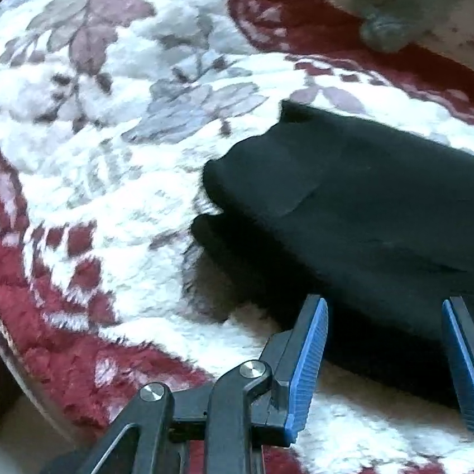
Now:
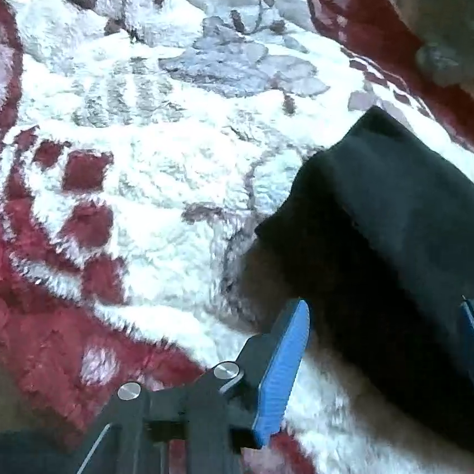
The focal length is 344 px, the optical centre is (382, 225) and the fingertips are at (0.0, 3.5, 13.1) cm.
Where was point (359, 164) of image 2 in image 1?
[249, 162]
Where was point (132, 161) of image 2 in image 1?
[109, 219]
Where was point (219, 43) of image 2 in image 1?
[169, 100]
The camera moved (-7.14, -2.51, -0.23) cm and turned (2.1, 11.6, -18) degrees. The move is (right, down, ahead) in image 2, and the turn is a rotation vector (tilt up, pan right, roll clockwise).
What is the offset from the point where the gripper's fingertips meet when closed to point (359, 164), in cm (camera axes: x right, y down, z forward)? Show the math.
Same point in image 1: (249, 162)
Lens distortion: significant, but it mostly cancels in the depth
Corrected for the turn = (249, 162) rotated by (-2.1, -11.6, 18) degrees = (192, 116)
Shift in x = 192 − 359 = -167 px
Pixels from centre = 192 − 382 = -190 px
Depth = (focal length × move right − pixels from centre × move ahead) ÷ shift = (344 × (-7.14) − (-190) × (-0.23)) ÷ (-167) = (-2456.16 − 43.7) ÷ (-167) = -2499.86 ÷ (-167) = 15.0 cm
Right of the camera = (x − centre x) × depth ÷ focal length = (359 − 382) × 15.0 ÷ 344 = -1.0 cm
Down from the camera = (y − centre y) × depth ÷ focal length = (164 − 225) × 15.0 ÷ 344 = -2.7 cm
Offset = (right, down, depth) − fingertips = (-1.0, -2.7, 15.0) − (0.0, 3.5, 13.1) = (-1.0, -6.2, 1.9) cm
If I closed now, would that point be between the fingertips? no
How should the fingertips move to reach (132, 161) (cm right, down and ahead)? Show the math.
Same point in image 1: (109, 219)
Lens distortion: too large to triangulate
Depth by eye ≈ 13.3 cm
Right of the camera ≈ -12.2 cm
Down from the camera ≈ -3.2 cm
Offset = (right, down, depth) − fingertips = (-12.2, -3.2, 13.3) − (0.0, 3.5, 13.1) = (-12.2, -6.7, 0.2) cm
If I closed now, would that point be between the fingertips? no
